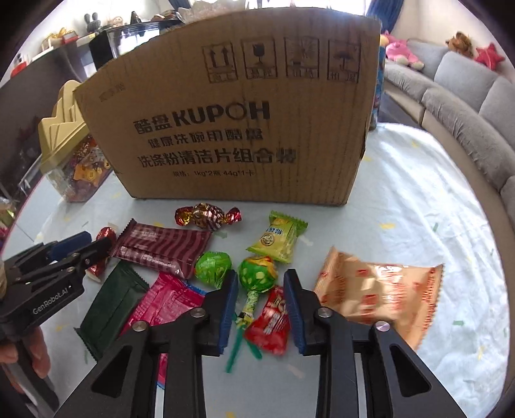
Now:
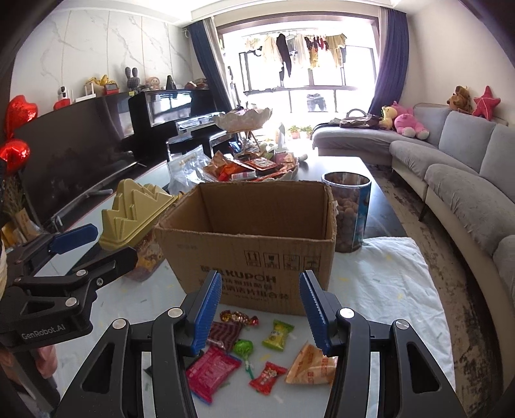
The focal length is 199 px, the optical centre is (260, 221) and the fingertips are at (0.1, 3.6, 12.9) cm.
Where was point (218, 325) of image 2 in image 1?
[172, 233]
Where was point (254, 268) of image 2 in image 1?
[225, 87]
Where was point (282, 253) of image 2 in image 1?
[281, 34]
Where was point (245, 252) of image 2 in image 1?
[205, 52]
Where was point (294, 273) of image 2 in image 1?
[309, 85]
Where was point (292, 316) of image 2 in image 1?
[302, 206]
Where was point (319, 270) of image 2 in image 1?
[358, 80]
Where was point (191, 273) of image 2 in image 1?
[127, 148]
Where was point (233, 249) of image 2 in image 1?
[182, 55]
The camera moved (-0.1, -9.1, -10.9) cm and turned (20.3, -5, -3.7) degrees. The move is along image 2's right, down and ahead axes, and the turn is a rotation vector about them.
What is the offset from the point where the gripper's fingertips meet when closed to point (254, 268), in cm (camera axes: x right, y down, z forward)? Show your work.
Match in image 1: (225, 87)
Lens distortion: too large to triangulate
Depth by eye ≈ 22.0 cm
Right of the camera = (x - centre x) * depth / focal length = (254 - 260) * 22.0 / 199 = -0.7 cm
Down from the camera = (y - centre y) * depth / focal length = (268 - 221) * 22.0 / 199 = 5.2 cm
Offset = (right, down, depth) - fingertips = (-0.7, 5.2, 22.0) - (0.1, 3.6, 12.9) = (-0.8, 1.6, 9.1) cm
Is that point where the fingertips would close? no
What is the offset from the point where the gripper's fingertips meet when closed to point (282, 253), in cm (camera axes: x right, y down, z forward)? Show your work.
Match in image 1: (281, 34)
Lens distortion: too large to triangulate
Depth by eye ≈ 19.6 cm
Right of the camera = (x - centre x) * depth / focal length = (282 - 260) * 19.6 / 199 = 2.2 cm
Down from the camera = (y - centre y) * depth / focal length = (253 - 221) * 19.6 / 199 = 3.2 cm
Offset = (right, down, depth) - fingertips = (2.2, 3.2, 19.6) - (0.1, 3.6, 12.9) = (2.1, -0.4, 6.7) cm
Is that point where the fingertips would close? no
